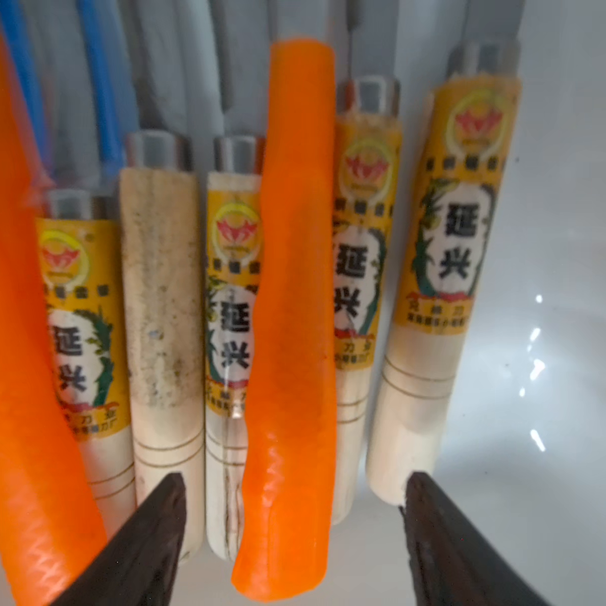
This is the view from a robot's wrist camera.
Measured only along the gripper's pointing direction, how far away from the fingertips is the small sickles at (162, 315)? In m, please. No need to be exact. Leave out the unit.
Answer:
0.02
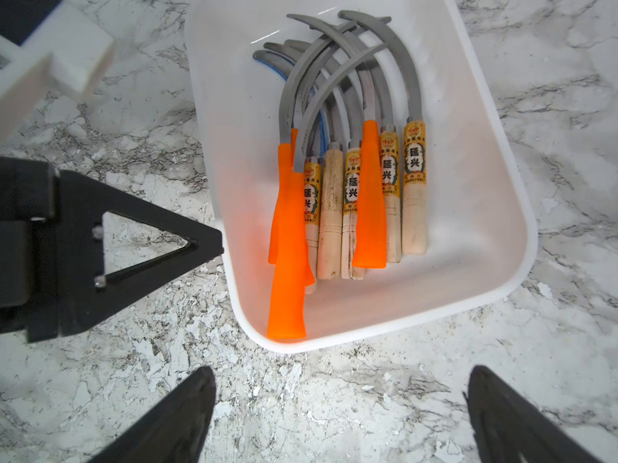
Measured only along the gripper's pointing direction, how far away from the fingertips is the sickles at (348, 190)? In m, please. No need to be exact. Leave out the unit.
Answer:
0.20
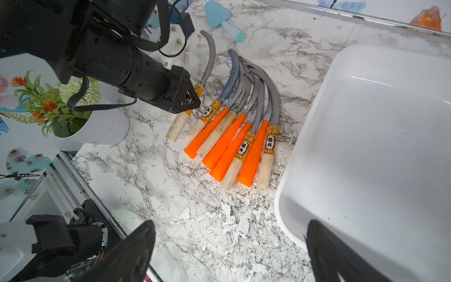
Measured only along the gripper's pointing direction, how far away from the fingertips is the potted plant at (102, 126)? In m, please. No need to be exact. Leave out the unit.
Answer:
0.29
